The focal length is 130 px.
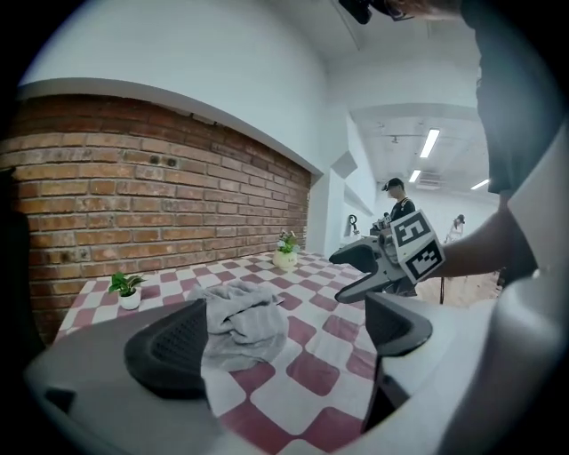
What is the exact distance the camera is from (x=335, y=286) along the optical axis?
487 mm

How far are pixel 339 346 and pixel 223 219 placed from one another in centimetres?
67.3

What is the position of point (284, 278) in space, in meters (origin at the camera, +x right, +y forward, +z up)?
(-0.014, 0.535, -0.199)

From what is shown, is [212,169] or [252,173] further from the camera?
[252,173]

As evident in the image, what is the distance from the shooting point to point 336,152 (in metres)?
1.030

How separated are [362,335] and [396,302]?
0.271 m

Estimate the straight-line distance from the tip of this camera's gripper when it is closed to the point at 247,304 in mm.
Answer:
175

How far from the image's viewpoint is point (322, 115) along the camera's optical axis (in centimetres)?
101.3

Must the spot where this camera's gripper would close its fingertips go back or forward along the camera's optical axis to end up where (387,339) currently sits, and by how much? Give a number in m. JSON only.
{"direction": "back", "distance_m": 0.043}

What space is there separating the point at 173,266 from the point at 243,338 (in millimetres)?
505

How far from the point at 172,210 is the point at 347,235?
99.31 inches

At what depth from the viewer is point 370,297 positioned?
0.096m

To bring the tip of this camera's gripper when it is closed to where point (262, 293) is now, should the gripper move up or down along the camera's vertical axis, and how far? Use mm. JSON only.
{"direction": "down", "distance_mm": 88}

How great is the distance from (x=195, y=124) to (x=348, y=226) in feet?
8.437

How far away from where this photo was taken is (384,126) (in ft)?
6.235

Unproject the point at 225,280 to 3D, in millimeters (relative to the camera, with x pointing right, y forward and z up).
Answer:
(-232, 460, -188)

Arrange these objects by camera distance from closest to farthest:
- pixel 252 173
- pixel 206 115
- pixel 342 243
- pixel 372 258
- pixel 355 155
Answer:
1. pixel 372 258
2. pixel 206 115
3. pixel 252 173
4. pixel 355 155
5. pixel 342 243

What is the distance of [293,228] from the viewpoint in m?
1.113

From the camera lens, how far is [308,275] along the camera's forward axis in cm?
58.4

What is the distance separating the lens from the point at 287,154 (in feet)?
2.678

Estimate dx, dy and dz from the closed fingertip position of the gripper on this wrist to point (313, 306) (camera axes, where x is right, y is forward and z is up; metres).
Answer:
(0.069, 0.254, -0.172)

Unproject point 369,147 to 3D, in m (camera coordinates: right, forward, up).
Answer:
(2.073, 2.771, 2.090)

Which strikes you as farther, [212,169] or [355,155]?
[355,155]

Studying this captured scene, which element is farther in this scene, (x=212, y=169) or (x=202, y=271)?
(x=212, y=169)

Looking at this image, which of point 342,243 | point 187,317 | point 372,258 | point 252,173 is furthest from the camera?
point 342,243

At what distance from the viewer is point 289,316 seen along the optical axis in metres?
0.314

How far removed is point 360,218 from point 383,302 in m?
3.662
